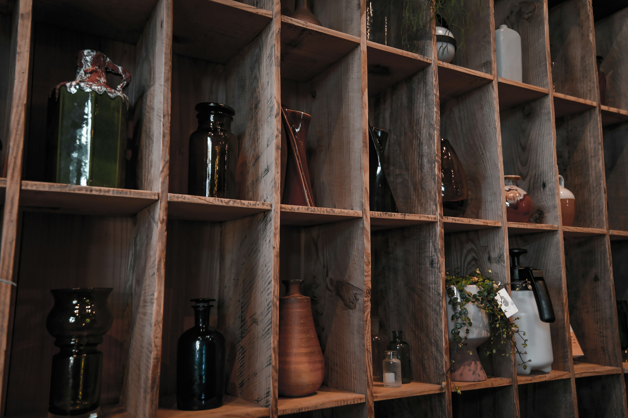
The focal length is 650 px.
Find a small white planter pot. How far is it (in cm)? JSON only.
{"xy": [473, 341], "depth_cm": 142.4}
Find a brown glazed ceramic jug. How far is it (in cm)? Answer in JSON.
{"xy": [298, 345], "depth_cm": 126.6}
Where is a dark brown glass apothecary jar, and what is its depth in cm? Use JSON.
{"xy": [213, 153], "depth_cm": 124.8}
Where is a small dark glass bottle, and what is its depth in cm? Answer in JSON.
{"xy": [200, 363], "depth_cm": 117.2}
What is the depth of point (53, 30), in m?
1.276
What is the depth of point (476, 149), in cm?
160.2
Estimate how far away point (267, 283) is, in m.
1.189
